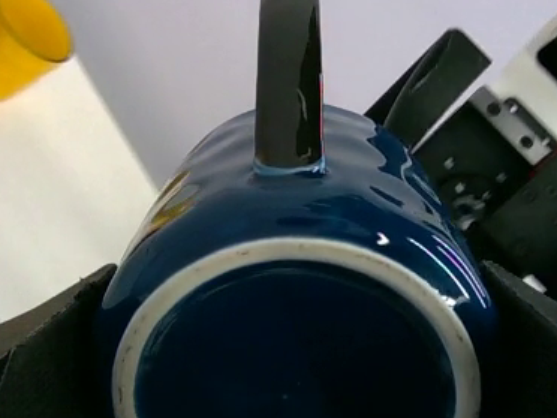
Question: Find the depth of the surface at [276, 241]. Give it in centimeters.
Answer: about 9.6 cm

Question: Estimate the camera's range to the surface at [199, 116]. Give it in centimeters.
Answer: about 79.8 cm

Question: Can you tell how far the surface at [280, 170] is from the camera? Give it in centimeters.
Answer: about 11.0 cm

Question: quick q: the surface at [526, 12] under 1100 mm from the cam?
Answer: yes

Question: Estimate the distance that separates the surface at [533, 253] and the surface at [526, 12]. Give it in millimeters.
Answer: about 496 mm

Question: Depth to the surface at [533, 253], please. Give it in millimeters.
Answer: about 243 mm

